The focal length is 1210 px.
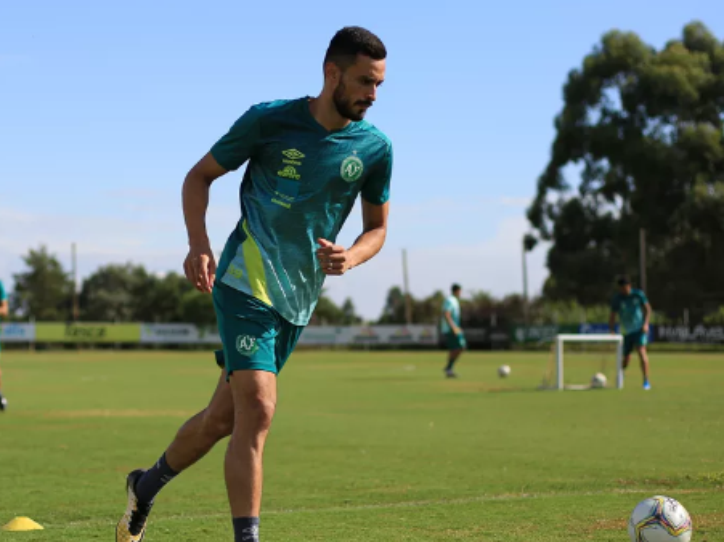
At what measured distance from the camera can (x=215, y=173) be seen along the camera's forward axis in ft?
17.9

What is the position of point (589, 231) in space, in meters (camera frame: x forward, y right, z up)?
(69.09, 13.05, 2.25)

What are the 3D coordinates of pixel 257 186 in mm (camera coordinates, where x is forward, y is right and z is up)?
(5458, -469, 379)

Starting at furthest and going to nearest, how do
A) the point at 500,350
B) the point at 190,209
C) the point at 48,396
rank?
the point at 500,350 > the point at 48,396 > the point at 190,209

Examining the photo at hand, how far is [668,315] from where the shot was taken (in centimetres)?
6731

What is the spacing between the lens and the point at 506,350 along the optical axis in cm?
6278

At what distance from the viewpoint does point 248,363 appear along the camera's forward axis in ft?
17.3

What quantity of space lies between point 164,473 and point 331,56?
85.5 inches

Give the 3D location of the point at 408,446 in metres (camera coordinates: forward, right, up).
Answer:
(12.30, 0.47, -1.78)

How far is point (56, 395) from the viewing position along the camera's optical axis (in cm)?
2273

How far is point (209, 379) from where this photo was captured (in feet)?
97.6

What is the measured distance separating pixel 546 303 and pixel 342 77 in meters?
73.1

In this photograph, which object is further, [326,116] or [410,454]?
[410,454]

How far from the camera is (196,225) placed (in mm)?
5362

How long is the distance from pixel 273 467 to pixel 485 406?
8103mm

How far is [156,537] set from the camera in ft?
22.1

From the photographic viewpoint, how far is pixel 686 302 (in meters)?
68.4

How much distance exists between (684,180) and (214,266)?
64.7m

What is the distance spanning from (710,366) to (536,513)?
28.5m

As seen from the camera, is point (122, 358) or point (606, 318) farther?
point (606, 318)

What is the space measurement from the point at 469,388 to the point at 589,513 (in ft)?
53.7

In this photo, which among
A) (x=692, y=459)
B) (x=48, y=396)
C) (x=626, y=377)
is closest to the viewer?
(x=692, y=459)
